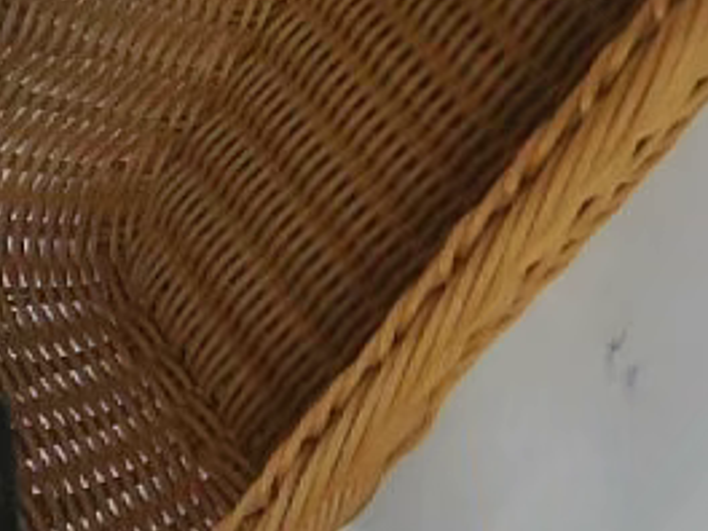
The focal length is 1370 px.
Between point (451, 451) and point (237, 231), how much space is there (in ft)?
0.331

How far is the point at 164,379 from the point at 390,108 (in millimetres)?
114

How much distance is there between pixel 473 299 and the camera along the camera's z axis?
29.5 cm

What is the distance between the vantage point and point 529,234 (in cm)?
28.7

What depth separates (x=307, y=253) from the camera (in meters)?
0.410

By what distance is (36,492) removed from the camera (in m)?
0.387

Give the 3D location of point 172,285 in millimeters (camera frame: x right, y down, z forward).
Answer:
(-57, 6, 444)

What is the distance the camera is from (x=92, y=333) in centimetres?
44.1

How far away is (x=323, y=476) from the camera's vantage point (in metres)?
0.314

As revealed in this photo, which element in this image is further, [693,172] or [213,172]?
[213,172]

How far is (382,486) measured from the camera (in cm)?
39.2

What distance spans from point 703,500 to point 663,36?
123 mm

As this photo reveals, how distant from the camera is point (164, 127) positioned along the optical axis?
0.442 metres

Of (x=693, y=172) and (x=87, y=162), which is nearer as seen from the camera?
(x=693, y=172)

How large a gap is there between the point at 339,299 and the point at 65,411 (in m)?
0.086

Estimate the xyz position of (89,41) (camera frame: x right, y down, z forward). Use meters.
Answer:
(-0.077, -0.066, 0.409)

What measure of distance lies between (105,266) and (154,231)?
2.1 centimetres

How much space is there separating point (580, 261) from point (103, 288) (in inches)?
6.72

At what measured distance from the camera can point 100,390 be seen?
1.402 feet

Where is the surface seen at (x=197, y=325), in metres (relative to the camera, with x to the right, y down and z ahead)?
(-0.048, 0.018, 0.436)
